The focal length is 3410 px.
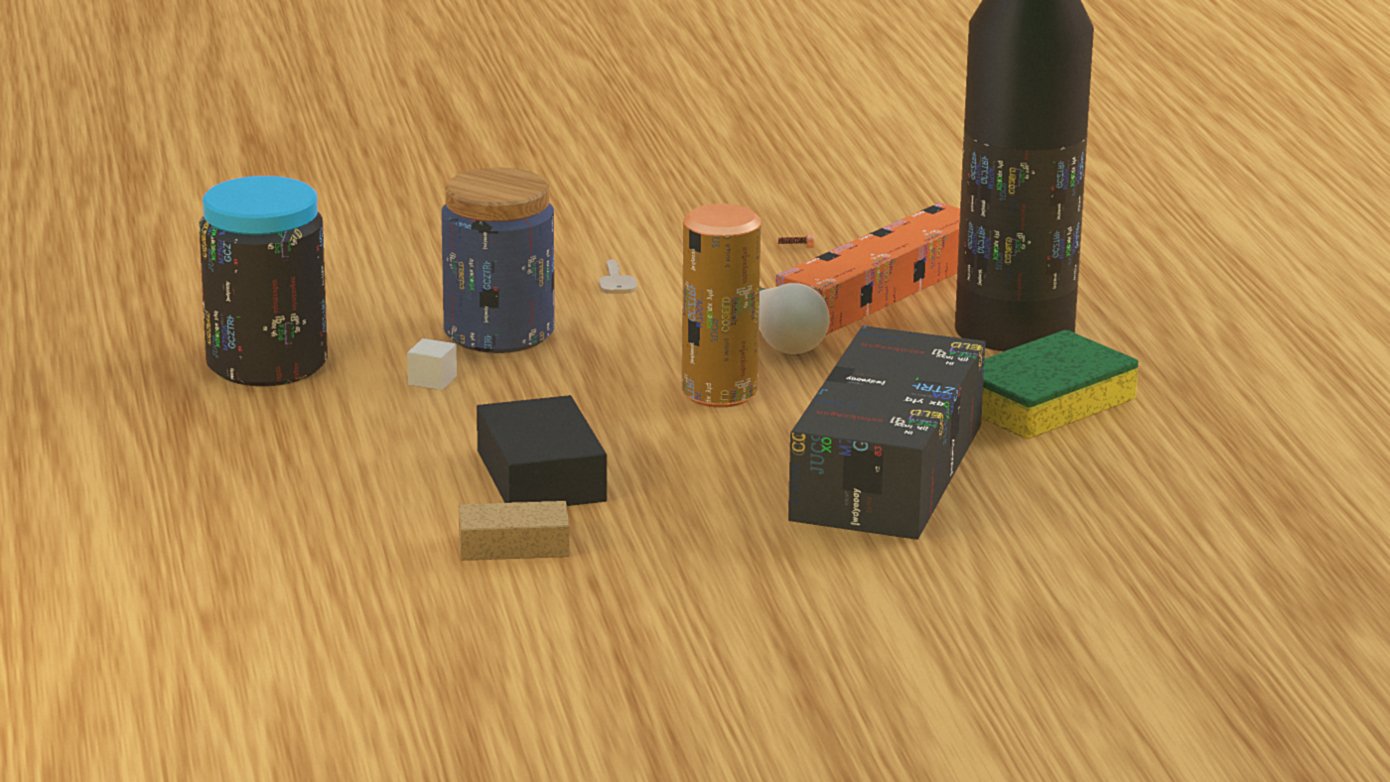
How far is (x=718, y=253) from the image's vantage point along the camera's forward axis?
7.591ft

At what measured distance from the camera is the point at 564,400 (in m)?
2.288

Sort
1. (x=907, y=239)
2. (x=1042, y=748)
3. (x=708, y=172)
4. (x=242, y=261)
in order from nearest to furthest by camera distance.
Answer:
1. (x=1042, y=748)
2. (x=242, y=261)
3. (x=907, y=239)
4. (x=708, y=172)

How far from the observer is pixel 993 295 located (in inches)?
96.27

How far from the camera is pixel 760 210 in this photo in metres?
2.711

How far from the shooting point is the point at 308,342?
7.825 feet

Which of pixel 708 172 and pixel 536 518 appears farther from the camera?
pixel 708 172

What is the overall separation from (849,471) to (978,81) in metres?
0.362

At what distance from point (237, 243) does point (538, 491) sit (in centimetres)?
30.0

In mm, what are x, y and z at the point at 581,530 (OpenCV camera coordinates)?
(-73, 89, 2188)

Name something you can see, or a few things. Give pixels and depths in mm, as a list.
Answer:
- sponge [1054,383]: 2335 mm

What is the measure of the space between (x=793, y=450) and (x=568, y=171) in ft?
2.185

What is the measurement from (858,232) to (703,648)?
0.695 meters

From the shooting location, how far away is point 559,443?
2226 millimetres

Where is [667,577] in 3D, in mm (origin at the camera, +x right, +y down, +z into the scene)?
(-17, 116, 2130)

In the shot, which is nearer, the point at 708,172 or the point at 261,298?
the point at 261,298

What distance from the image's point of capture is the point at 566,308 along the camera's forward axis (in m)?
2.524

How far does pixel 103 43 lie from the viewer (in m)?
3.075
